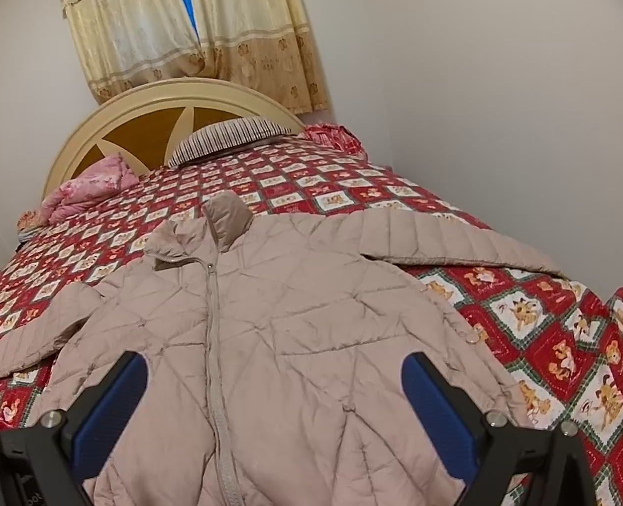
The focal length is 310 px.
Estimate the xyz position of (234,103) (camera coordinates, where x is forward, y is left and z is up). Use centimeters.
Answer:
(162.4, 43.7, 90.3)

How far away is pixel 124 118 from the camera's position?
1415mm

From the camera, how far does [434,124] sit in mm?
1570

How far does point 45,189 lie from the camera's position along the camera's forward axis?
136.3 centimetres

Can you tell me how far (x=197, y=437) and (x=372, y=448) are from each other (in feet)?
0.45

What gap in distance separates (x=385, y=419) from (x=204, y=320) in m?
0.24

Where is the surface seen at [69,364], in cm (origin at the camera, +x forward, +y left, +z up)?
(27.6, 30.4, -14.3)

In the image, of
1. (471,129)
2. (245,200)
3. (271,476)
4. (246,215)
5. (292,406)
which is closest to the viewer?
(271,476)

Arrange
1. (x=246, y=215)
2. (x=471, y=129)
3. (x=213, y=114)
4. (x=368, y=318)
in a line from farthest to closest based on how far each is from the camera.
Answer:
(x=213, y=114) → (x=471, y=129) → (x=246, y=215) → (x=368, y=318)

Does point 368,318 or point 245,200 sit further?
point 245,200

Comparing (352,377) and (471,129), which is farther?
(471,129)

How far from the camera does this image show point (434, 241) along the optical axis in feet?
1.38

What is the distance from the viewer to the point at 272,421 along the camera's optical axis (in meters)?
0.19

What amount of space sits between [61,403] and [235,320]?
243mm

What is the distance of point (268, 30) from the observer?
147.9cm

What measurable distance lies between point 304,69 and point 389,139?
31.97 inches

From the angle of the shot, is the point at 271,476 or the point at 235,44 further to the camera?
the point at 235,44

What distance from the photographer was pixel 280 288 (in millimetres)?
369

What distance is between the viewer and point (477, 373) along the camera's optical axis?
197mm

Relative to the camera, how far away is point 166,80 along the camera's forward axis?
1.42m

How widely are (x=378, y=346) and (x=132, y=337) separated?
291 millimetres

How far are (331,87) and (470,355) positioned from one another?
6.533 ft

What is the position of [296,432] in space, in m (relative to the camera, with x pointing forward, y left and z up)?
(0.185, 0.007, -0.125)
